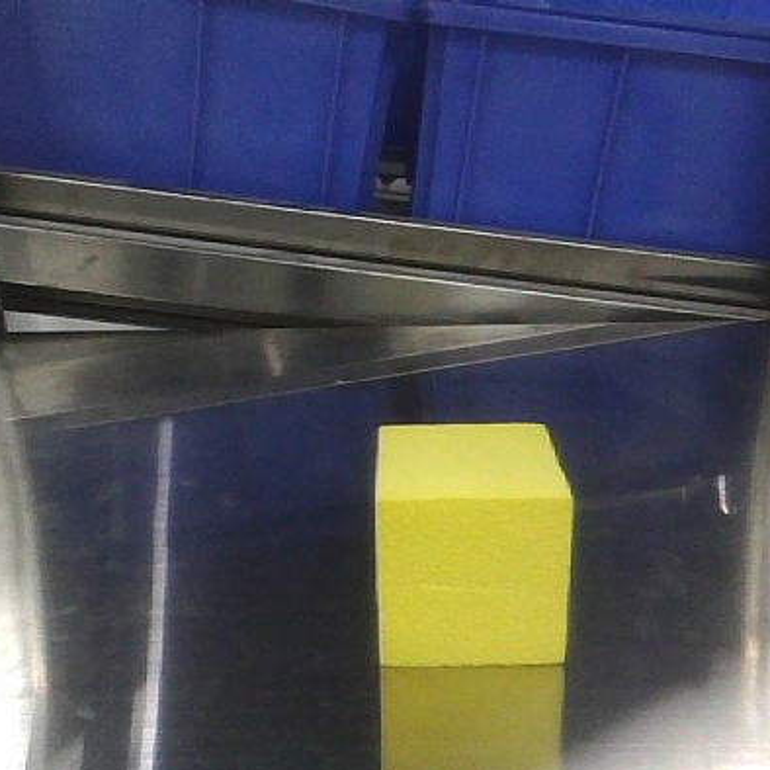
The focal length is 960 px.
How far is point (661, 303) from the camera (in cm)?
70.6
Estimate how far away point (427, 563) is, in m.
0.294
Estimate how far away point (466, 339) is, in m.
0.684
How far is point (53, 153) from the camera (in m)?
0.733
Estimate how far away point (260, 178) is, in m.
0.738
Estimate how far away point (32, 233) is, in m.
0.672
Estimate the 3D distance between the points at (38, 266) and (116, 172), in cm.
11.3
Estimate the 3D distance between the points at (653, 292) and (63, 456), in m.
0.508
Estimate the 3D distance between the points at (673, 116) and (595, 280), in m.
0.130
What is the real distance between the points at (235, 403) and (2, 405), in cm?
16.7
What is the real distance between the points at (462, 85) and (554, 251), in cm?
13.5
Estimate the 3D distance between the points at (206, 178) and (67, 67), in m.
0.123
